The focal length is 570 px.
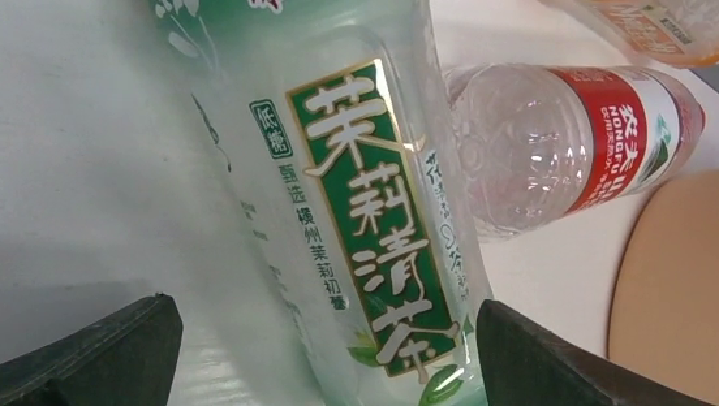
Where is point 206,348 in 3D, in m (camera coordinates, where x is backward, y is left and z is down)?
(-0.171, 0.048, 0.045)

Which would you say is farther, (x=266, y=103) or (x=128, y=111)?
(x=128, y=111)

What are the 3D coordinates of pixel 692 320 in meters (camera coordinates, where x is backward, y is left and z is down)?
(-0.359, -0.212, 0.075)

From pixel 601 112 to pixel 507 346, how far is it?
0.122 meters

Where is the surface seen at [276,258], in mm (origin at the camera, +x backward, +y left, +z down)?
(-151, 22, 15)

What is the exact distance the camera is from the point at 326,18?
4.48 inches

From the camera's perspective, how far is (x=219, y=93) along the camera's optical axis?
0.123m

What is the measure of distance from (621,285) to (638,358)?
0.167 feet

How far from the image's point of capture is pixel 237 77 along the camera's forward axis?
0.119 m

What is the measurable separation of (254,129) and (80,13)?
5.5cm

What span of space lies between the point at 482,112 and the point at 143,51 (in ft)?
0.337

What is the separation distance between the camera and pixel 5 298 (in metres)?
0.131

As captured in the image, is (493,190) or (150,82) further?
(493,190)

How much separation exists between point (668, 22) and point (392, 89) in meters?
0.234

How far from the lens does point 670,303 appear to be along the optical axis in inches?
14.59

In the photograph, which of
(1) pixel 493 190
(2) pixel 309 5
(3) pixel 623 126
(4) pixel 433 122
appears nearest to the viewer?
(2) pixel 309 5

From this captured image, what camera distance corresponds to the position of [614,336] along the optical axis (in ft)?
1.308

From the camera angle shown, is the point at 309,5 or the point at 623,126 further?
the point at 623,126

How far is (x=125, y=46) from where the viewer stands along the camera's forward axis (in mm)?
146

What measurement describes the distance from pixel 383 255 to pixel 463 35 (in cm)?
13.9

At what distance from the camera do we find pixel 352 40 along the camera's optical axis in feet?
0.387

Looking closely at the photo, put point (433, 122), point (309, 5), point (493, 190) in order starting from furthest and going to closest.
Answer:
point (493, 190)
point (433, 122)
point (309, 5)

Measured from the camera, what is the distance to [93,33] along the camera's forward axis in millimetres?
140
